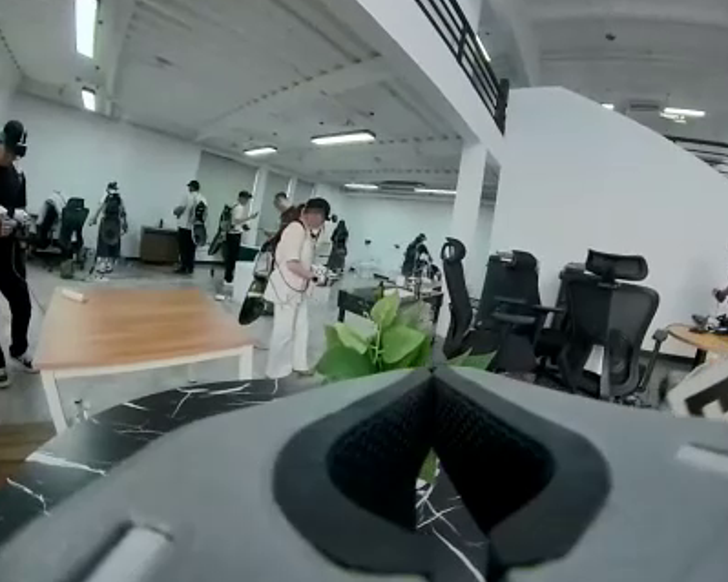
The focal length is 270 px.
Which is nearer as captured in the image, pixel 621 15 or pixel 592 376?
pixel 592 376

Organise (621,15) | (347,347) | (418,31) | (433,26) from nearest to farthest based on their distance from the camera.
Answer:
1. (347,347)
2. (418,31)
3. (433,26)
4. (621,15)

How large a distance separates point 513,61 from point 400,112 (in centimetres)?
364.8

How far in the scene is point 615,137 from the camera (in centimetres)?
237.1

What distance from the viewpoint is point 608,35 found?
8.438ft

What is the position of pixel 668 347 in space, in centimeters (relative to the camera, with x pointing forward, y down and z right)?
(235.7, 102.1, 398.6)

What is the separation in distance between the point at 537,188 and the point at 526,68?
10.933 feet

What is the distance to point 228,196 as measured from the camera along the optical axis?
5.499 metres

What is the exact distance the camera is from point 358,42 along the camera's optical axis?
1755 millimetres

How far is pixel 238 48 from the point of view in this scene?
2.047 meters

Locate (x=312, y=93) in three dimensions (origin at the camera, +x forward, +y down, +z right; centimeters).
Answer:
(258.8, -210.1, -66.0)

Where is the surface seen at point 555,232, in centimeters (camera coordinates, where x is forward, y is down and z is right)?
(307.3, -72.9, 257.0)

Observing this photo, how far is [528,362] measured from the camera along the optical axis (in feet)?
5.029

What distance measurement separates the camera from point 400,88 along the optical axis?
7.785 feet

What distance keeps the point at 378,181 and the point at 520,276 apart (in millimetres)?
4296

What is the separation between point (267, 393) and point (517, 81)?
7061 millimetres

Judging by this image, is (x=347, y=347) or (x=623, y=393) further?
(x=623, y=393)

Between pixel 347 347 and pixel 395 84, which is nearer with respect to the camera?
pixel 347 347

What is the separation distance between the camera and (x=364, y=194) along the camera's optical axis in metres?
6.392

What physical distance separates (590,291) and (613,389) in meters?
0.571

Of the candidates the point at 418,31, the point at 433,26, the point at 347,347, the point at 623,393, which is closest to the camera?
the point at 347,347

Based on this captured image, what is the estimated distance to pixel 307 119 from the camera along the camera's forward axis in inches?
146.37

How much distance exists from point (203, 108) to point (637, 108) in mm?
10568
